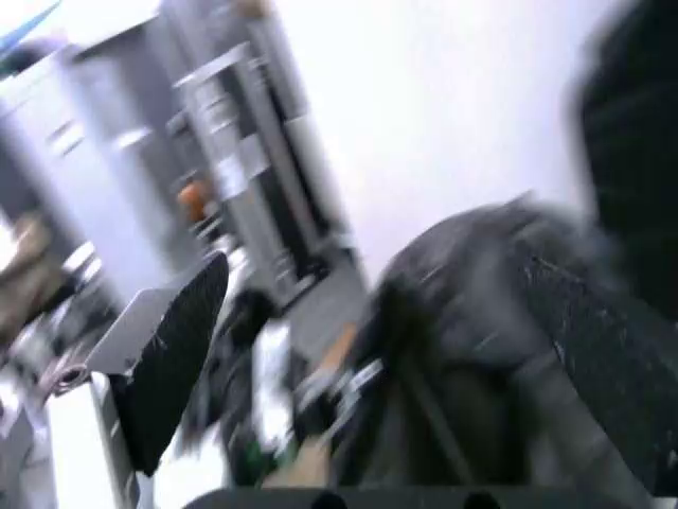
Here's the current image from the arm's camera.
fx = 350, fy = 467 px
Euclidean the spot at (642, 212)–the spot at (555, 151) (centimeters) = 12.1
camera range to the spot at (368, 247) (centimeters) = 95.2
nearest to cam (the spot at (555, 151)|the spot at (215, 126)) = spot at (555, 151)
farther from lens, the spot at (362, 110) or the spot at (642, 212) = spot at (362, 110)
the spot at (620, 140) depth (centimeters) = 34.7
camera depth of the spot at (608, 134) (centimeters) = 34.8
